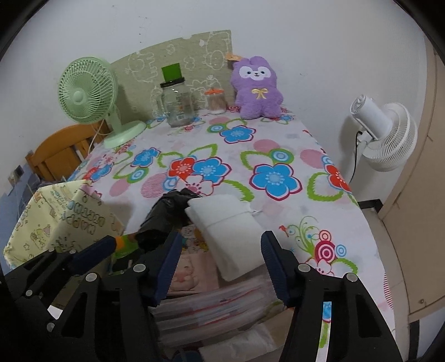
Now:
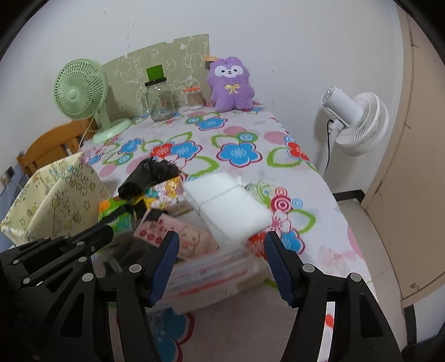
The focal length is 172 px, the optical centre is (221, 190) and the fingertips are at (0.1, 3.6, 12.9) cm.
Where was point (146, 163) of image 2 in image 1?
[170, 200]
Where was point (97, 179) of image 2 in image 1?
[107, 209]
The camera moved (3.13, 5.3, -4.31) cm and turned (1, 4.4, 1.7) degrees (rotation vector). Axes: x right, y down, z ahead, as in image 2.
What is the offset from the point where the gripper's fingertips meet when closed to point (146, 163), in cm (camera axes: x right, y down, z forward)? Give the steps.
In image 1: (170, 200)
Lens distortion: small
Without the rotation = (170, 200) rotated by (-1, -4.4, -1.7) degrees = (156, 205)
Shift in y = 205 - 163 = 42 px
Pixels from centre = 205 - 190 = 15 px
Depth = (focal length * move down - pixels from centre * move ahead) / shift = (172 * 5.3 - 15 * (-4.31)) / 42 = (911.6 - (-64.65)) / 42 = 976.25 / 42 = 23.2 cm
Right of the camera ≈ -10.8 cm
Down from the camera ≈ -4.0 cm
Offset = (right, down, depth) - fingertips = (-10.8, -4.0, 23.2) - (0.1, 3.6, 12.9) = (-10.9, -7.6, 10.3) cm
Would the fingertips close on that exact spot? no
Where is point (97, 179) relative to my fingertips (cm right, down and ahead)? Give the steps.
In image 1: (107, 209)
Lens distortion: too large to triangulate
Depth by eye ≈ 22.1 cm
Right of the camera ≈ -19.6 cm
Down from the camera ≈ -1.8 cm
Offset = (right, down, depth) - fingertips = (-19.6, -1.8, 22.1) - (0.1, 3.6, 12.9) = (-19.7, -5.4, 9.2) cm
Would the fingertips close on that exact spot? no
